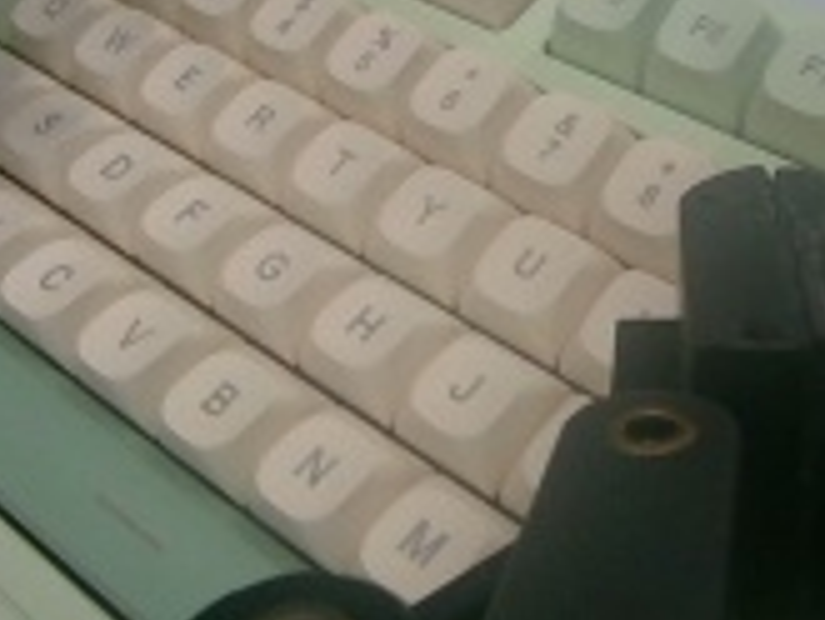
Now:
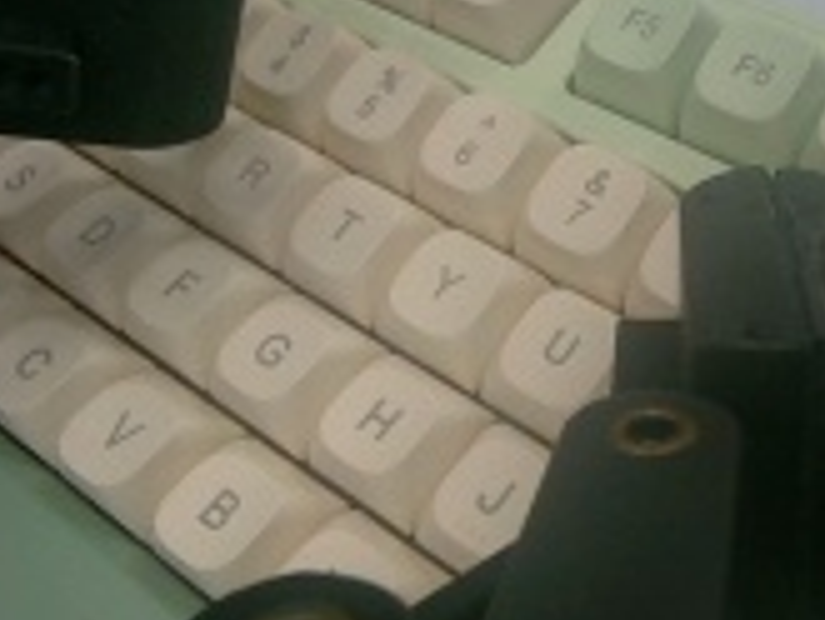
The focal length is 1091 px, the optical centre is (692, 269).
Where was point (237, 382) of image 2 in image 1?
[238, 294]
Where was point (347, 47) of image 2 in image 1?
[347, 11]
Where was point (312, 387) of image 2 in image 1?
[304, 300]
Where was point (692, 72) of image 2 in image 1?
[654, 32]
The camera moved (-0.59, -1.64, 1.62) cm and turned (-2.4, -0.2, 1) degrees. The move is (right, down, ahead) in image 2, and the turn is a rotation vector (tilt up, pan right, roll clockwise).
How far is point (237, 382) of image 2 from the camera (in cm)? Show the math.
In image 1: (238, 294)
Lens distortion: small
Corrected for the turn = (238, 294) rotated by (2.4, 0.2, -1) degrees = (243, 256)
Disparity in y = 256 − 382 = -126 px
Pixels from centre = 256 − 269 = -13 px
Depth = (focal length × move down − pixels from centre × move ahead) ÷ disparity = (1091 × (-1.64) − (-13) × 1.62) ÷ (-126) = (-1789.24 − (-21.06)) ÷ (-126) = -1768.18 ÷ (-126) = 14.0 cm
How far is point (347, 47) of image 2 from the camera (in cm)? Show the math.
In image 1: (347, 11)
Lens distortion: small
Corrected for the turn = (347, 11) rotated by (2.4, 0.2, -1) degrees = (343, -31)
Disparity in y = -31 − 47 = -78 px
Pixels from centre = -31 − 269 = -300 px
Depth = (focal length × move down − pixels from centre × move ahead) ÷ disparity = (1091 × (-1.64) − (-300) × 1.62) ÷ (-78) = (-1789.24 − (-486)) ÷ (-78) = -1303.24 ÷ (-78) = 16.7 cm
